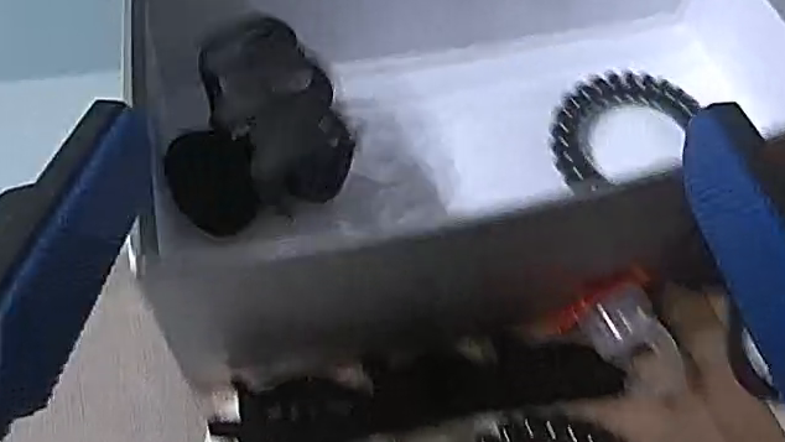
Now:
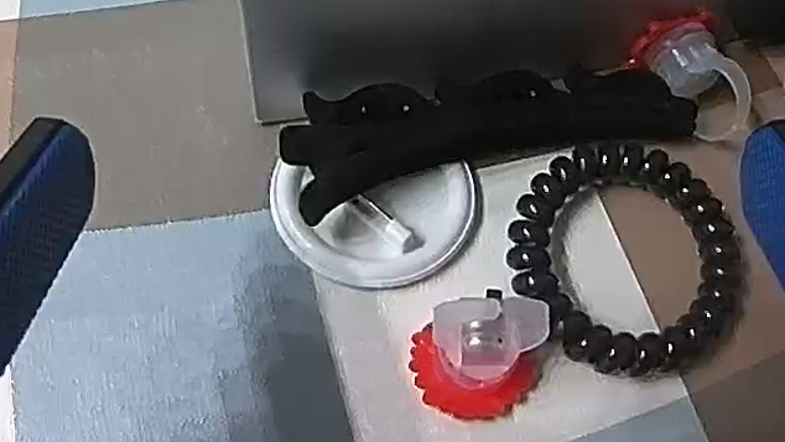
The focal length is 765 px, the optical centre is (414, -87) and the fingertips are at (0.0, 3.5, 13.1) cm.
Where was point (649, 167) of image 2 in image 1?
[574, 438]
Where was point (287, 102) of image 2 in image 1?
[217, 373]
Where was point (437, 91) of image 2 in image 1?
[364, 369]
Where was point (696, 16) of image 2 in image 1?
[631, 277]
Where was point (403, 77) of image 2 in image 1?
[329, 360]
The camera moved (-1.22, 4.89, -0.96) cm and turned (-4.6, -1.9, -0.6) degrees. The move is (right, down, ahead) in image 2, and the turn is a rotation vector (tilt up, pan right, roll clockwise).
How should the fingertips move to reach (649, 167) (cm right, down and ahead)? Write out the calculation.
Match in image 1: (574, 438)
Lens distortion: too large to triangulate
Estimated depth: about 15.4 cm
Right of the camera: about 5.1 cm
Down from the camera: about 5.5 cm
From the fingertips = (right, down, depth) - fingertips = (5.1, 5.5, 15.4) - (0.0, 3.5, 13.1) = (5.1, 2.0, 2.3) cm
Would the fingertips close on that exact spot? no
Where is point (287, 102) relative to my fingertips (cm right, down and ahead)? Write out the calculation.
Match in image 1: (217, 373)
Lens distortion: too large to triangulate
Estimated depth: about 15.8 cm
Right of the camera = (x - centre x) * depth / focal length = (287 - 414) * 15.8 / 765 = -2.6 cm
Down from the camera = (y - centre y) * depth / focal length = (102 - (-87)) * 15.8 / 765 = 3.9 cm
From the fingertips = (right, down, depth) - fingertips = (-2.6, 3.9, 15.8) - (0.0, 3.5, 13.1) = (-2.6, 0.4, 2.7) cm
Would the fingertips close on that exact spot? no
